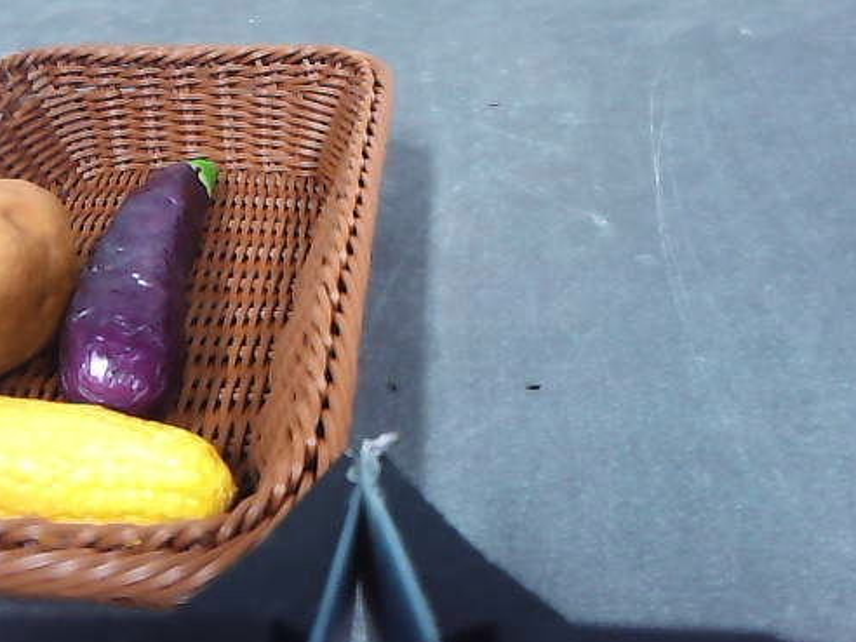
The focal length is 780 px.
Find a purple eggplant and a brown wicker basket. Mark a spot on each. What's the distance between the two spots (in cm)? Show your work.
Purple eggplant: pixel (124, 319), depth ≈ 24.3 cm
Brown wicker basket: pixel (291, 120), depth ≈ 38.3 cm
Difference in the image plane ≈ 10.4 cm
Depth difference = 38.3 - 24.3 = 14.0 cm
Distance = √(difference in the image plane² + depth difference²) = √(10.4² + 14.0²) = 17.4 cm
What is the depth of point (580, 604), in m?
0.226
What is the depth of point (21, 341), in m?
0.261
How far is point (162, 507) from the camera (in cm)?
20.6
